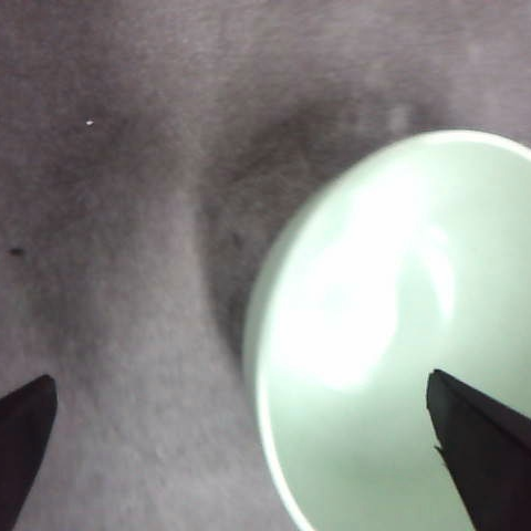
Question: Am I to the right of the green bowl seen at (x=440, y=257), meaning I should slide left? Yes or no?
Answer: no

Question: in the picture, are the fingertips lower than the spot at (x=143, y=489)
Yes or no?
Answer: no

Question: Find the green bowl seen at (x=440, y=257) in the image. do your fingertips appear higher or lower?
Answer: lower

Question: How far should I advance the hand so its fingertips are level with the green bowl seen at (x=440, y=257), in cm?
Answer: 9.4cm

